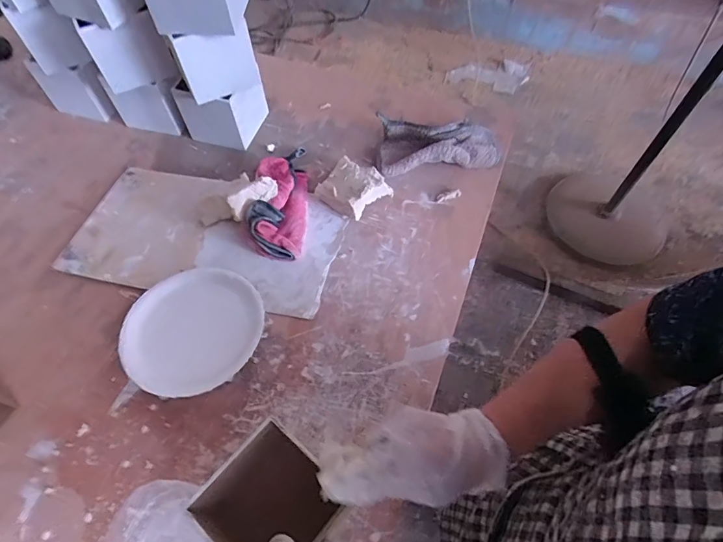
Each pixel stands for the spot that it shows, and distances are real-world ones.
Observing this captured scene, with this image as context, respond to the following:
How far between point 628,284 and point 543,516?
1239 millimetres

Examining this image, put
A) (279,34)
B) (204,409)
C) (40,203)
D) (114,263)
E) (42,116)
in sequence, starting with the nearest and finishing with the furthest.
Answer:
1. (204,409)
2. (114,263)
3. (40,203)
4. (42,116)
5. (279,34)

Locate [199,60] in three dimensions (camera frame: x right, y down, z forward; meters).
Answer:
(-0.243, -0.317, 0.643)

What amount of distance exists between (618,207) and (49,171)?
1635 mm

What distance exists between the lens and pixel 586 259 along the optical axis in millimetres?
1435

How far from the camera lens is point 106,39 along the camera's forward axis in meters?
0.662

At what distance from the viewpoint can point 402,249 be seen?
66.5cm

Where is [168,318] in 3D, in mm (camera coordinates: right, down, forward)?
(-246, 60, 543)

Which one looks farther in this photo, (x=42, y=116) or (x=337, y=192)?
(x=42, y=116)

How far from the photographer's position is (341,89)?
2.962 ft

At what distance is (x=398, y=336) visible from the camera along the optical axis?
58.2cm

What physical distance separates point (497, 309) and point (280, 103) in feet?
2.980

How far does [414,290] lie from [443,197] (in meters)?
0.189

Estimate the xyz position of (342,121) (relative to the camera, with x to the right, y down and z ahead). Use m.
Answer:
(-0.038, -0.292, 0.838)

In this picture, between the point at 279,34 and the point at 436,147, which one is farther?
the point at 279,34

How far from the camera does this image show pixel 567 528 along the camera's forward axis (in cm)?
29.8

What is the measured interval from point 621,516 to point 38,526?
0.566m

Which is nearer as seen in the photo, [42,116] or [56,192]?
[56,192]

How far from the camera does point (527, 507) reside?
384 mm

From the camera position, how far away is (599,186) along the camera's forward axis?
1.589m

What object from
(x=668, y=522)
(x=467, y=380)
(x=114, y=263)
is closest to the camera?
(x=668, y=522)

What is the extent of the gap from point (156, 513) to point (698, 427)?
1.674ft

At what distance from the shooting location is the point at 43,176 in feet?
2.487
